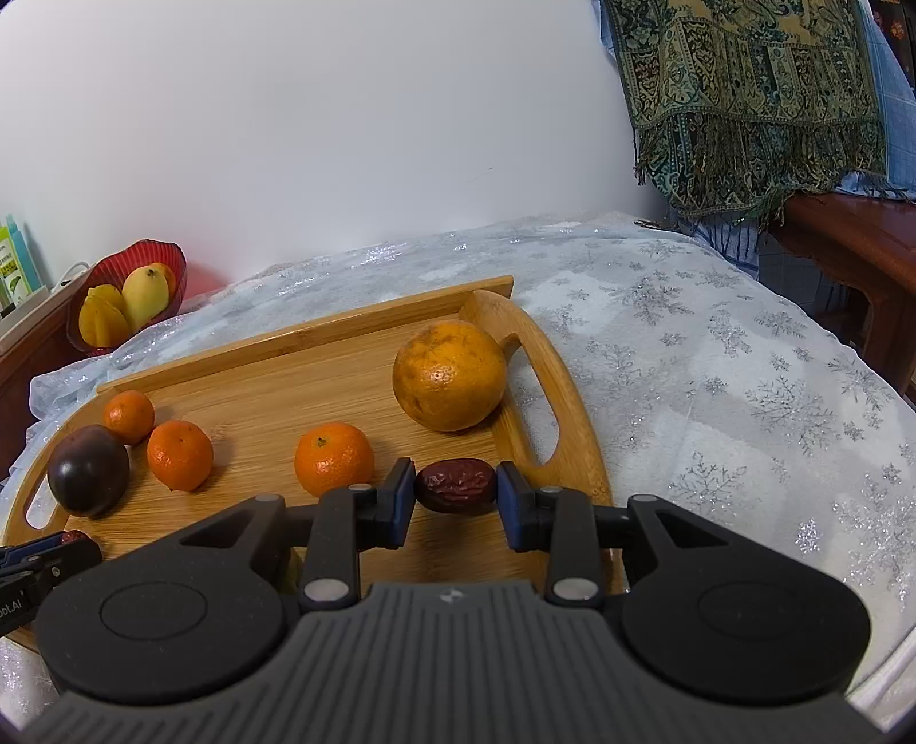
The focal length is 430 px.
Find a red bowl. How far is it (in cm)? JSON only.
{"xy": [113, 269], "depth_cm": 50.3}
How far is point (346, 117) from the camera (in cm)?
51.1
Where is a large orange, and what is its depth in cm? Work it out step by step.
Position in the image: (450, 370)
Edge pixels: (402, 409), (497, 344)
Span in pixels = √((497 - 402)² + (409 - 344)²) = 115 px
Physical span ≈ 5.0 cm
Depth = focal length · physical span / span in pixels = 430 · 5.0 / 115 = 18.7 cm
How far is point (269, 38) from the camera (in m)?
0.425
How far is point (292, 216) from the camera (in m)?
0.581
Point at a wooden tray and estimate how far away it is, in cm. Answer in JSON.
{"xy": [259, 391], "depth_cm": 26.2}
